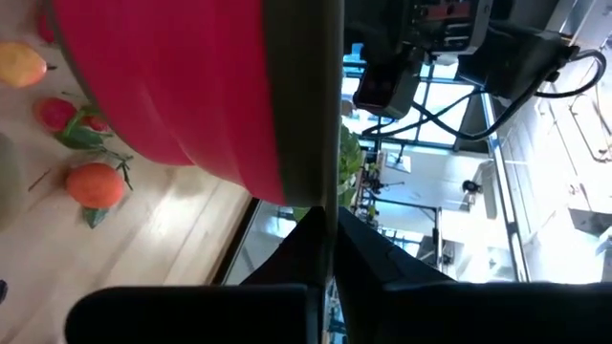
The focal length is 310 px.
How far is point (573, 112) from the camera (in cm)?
330.8
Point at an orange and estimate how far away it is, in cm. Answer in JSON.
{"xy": [94, 182], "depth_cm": 26.5}
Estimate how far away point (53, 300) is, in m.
0.278
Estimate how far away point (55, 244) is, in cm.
27.2
